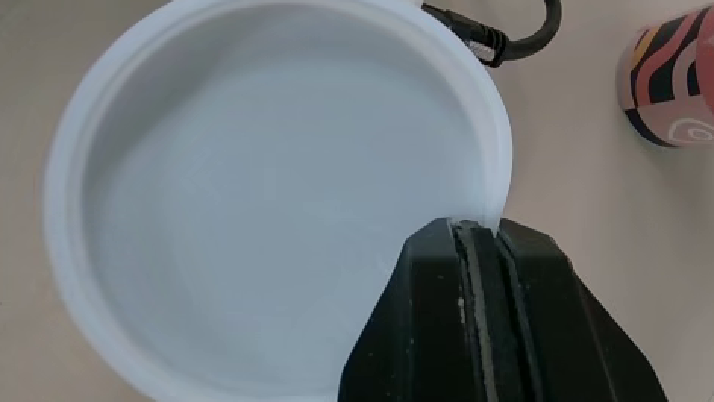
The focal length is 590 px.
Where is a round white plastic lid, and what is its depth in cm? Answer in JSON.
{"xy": [255, 147], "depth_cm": 10.1}
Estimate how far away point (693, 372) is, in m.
0.302
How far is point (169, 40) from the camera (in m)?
0.086
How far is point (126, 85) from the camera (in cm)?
8.5
